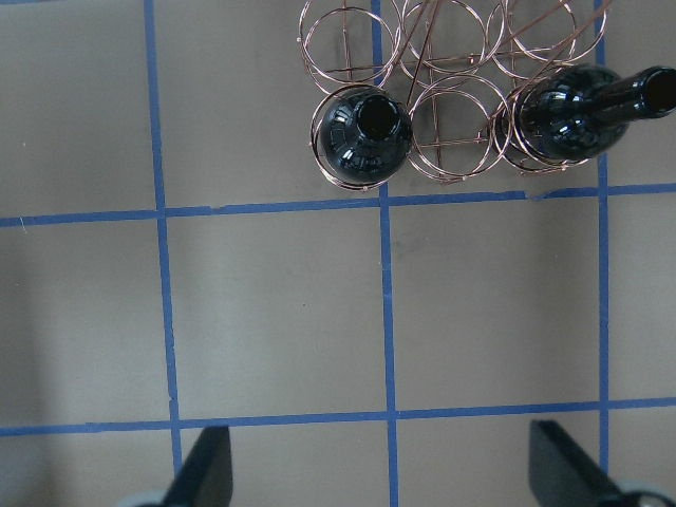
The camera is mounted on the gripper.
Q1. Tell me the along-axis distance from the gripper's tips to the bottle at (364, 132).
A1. The remaining forward travel before the fingers are even with the bottle at (364, 132) is 12.8 centimeters.

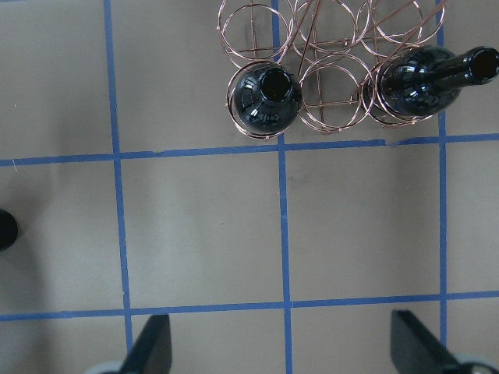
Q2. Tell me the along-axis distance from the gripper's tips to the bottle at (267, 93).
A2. The remaining forward travel before the fingers are even with the bottle at (267, 93) is 12.8 centimeters.

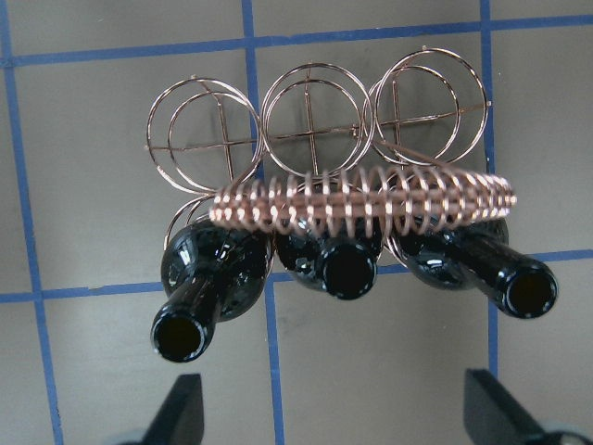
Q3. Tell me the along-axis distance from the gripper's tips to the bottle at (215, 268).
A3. The remaining forward travel before the fingers are even with the bottle at (215, 268) is 8.9 centimeters.

